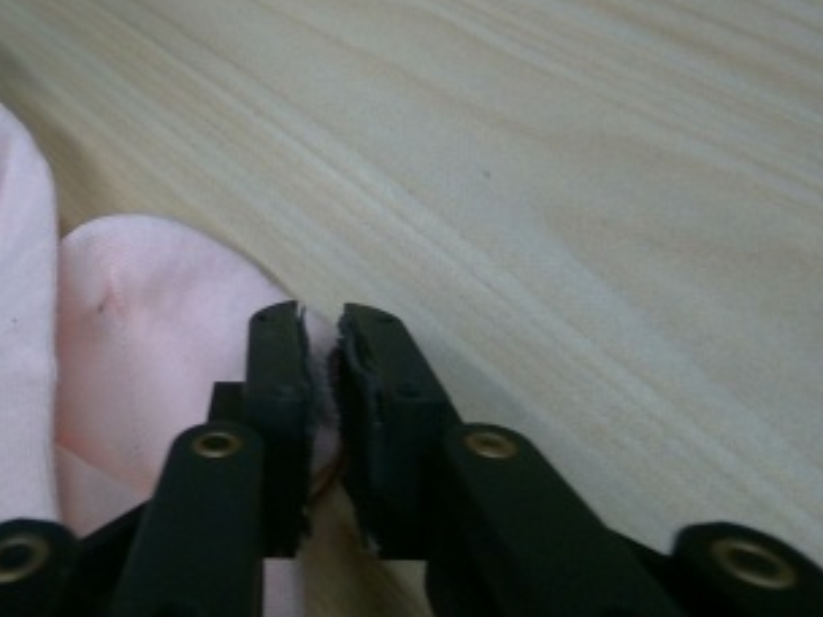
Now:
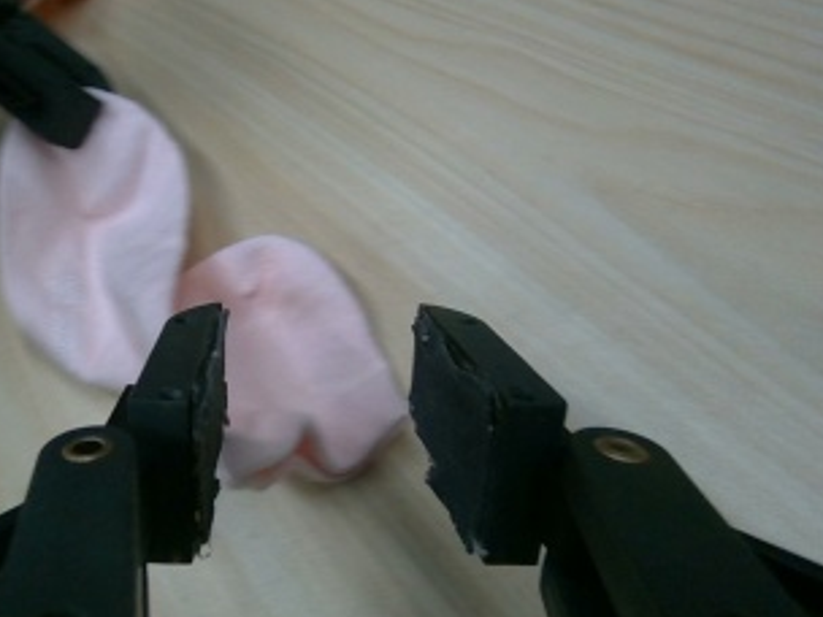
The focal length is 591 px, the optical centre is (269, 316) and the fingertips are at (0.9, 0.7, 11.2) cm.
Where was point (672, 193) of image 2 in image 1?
[644, 227]
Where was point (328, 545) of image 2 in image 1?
out of view
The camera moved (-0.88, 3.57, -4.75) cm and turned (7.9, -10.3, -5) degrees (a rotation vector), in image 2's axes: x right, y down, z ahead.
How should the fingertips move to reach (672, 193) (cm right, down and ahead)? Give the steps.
Match in image 1: (644, 227)
Lens distortion: small
Without the rotation = (644, 227) rotated by (-7.9, 10.3, 5) degrees = (814, 345)
Shift in y = 345 - 193 = 152 px
Pixels from centre = 345 - 316 = 29 px
Depth = (focal length * move down - pixels from centre * move ahead) / shift = (591 * 3.57 - 29 * (-4.75)) / 152 = (2109.87 - (-137.75)) / 152 = 2247.62 / 152 = 14.8 cm
Right of the camera = (x - centre x) * depth / focal length = (672 - 269) * 14.8 / 591 = 10.1 cm
Down from the camera = (y - centre y) * depth / focal length = (193 - 316) * 14.8 / 591 = -3.1 cm
From the fingertips = (right, down, depth) - fingertips = (10.1, -3.1, 14.8) - (0.9, 0.7, 11.2) = (9.2, -3.8, 3.6) cm
If I closed now, would that point be between the fingertips? no
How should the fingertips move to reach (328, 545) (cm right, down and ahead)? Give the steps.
Match in image 1: out of view, so can't triangulate
Estimated depth ≈ 13.6 cm
Right of the camera = (x - centre x) * depth / focal length = (328 - 269) * 13.6 / 591 = 1.4 cm
Down from the camera = (y - centre y) * depth / focal length = (545 - 316) * 13.6 / 591 = 5.3 cm
From the fingertips = (right, down, depth) - fingertips = (1.4, 5.3, 13.6) - (0.9, 0.7, 11.2) = (0.5, 4.6, 2.4) cm
If I closed now, would that point be between the fingertips? no
